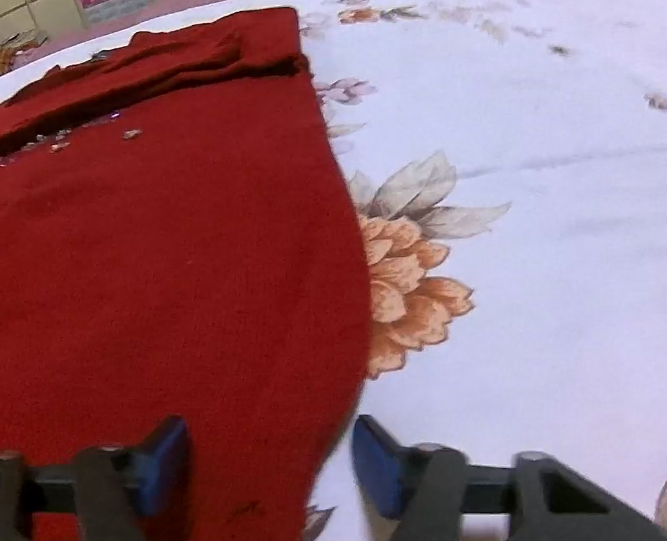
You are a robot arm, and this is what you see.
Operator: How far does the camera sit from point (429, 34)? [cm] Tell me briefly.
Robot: Roughly 40.6 cm from the viewpoint.
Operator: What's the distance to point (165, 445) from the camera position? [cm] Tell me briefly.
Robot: I'd estimate 10.3 cm.
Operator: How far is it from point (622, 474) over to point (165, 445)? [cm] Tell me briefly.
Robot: About 14.2 cm apart.
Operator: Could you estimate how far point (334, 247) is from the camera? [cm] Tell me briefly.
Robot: 20.4 cm from the camera.
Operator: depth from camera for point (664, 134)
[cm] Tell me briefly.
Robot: It's roughly 26.7 cm from the lens.
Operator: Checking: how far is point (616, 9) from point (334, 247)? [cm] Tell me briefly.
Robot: It comes to 53.7 cm.
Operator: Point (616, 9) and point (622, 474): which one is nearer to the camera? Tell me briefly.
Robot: Point (622, 474) sits closer.
